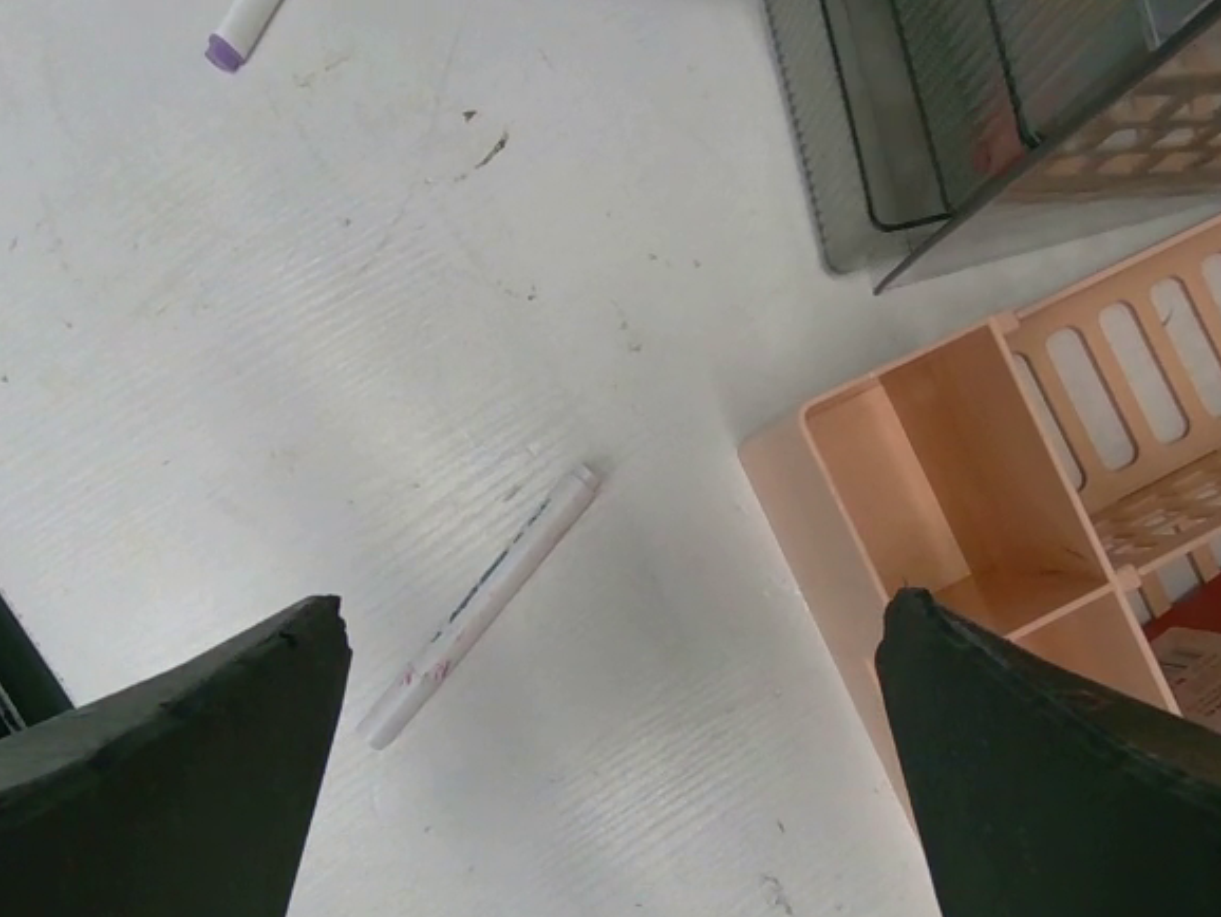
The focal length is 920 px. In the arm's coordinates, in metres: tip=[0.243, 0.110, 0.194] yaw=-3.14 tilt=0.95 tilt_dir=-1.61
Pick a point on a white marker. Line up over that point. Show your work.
White marker: pixel (391, 713)
Going straight down, the gripper lands at: (585, 594)
Offset right in the image ≈ -0.068 m
Offset up in the image ≈ -0.041 m
Image right, in the arm's axes = (cos(yaw), sin(yaw)) = (cos(-3.14), sin(-3.14)) = (-1.000, -0.002)
Image up, in the arm's axes = (-sin(yaw), cos(yaw)) = (0.002, -1.000)
Move = offset right × image right + offset up × image up = -0.068 × (-1.000, -0.002) + (-0.041) × (0.002, -1.000) = (0.068, 0.041) m
Target = tip + move = (0.243, 0.110) + (0.068, 0.041) = (0.311, 0.151) m
Length of the move = √(0.068² + 0.041²) = 0.079 m
Lined up before the move (within 0.02 m)? 0.079 ≥ 0.02, so no
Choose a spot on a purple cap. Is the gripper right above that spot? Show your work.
Purple cap: pixel (224, 55)
Going straight down, the gripper lands at: (585, 594)
Offset right in the image ≈ -0.133 m
Offset up in the image ≈ 0.196 m
Image right, in the arm's axes = (cos(yaw), sin(yaw)) = (cos(-3.14), sin(-3.14)) = (-1.000, -0.002)
Image up, in the arm's axes = (-sin(yaw), cos(yaw)) = (0.002, -1.000)
Move = offset right × image right + offset up × image up = -0.133 × (-1.000, -0.002) + 0.196 × (0.002, -1.000) = (0.133, -0.196) m
Target = tip + move = (0.243, 0.110) + (0.133, -0.196) = (0.376, -0.086) m
Length of the move = √(0.133² + (-0.196)²) = 0.237 m
Lined up (within 0.02 m)? 0.237 ≥ 0.02, so no
